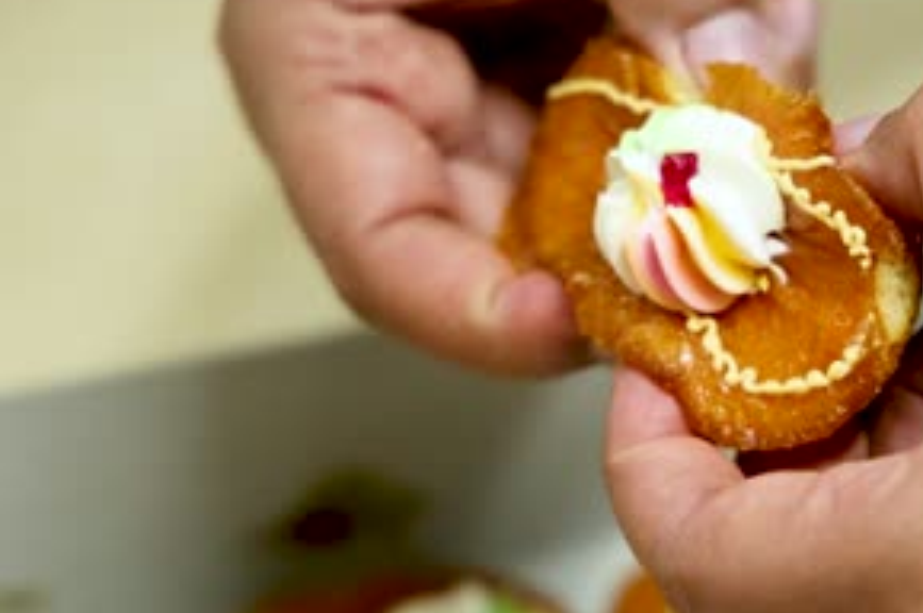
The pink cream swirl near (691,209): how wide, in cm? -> 2.5 centimeters.
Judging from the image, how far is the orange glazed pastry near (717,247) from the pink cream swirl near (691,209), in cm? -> 0.6 centimeters.
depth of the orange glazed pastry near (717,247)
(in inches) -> 15.0 inches.
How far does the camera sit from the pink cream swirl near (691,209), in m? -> 0.380 meters.
